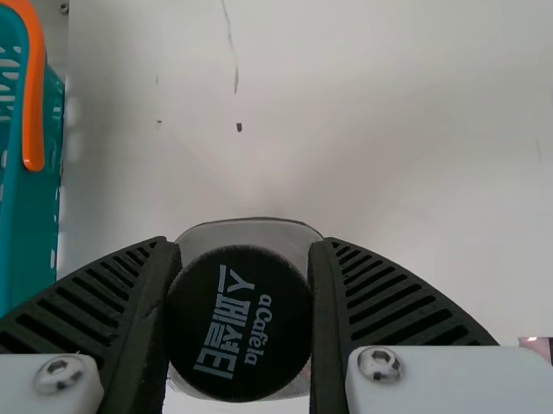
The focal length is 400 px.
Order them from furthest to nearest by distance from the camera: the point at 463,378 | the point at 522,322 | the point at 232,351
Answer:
the point at 522,322, the point at 232,351, the point at 463,378

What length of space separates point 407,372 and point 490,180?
0.850 ft

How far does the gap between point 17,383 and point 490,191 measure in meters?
0.297

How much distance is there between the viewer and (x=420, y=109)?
0.960ft

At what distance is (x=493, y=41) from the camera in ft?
0.986

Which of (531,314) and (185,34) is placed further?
(185,34)

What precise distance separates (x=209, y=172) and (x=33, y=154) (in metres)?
0.110

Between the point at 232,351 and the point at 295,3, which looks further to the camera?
the point at 295,3

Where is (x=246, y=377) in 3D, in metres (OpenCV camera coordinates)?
(-0.007, 0.043, 0.098)

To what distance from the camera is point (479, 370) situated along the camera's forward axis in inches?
2.59

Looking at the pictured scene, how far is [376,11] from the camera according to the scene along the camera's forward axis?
0.304 m

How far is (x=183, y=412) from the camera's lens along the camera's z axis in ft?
0.855

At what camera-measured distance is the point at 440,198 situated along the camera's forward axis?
283mm

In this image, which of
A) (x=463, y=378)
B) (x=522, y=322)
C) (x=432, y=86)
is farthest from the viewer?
(x=432, y=86)

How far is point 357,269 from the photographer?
4.19 inches

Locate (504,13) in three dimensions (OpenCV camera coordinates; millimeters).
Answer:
(174, -147, 304)

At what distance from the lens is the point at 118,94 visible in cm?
29.4

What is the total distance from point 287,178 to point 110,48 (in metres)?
0.168

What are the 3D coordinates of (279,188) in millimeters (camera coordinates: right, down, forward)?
(2, -13, 284)

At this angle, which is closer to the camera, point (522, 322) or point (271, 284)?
point (271, 284)

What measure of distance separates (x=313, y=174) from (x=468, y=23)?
16.8 centimetres

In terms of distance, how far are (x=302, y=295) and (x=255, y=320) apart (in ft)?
0.045

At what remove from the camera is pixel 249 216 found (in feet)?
0.921
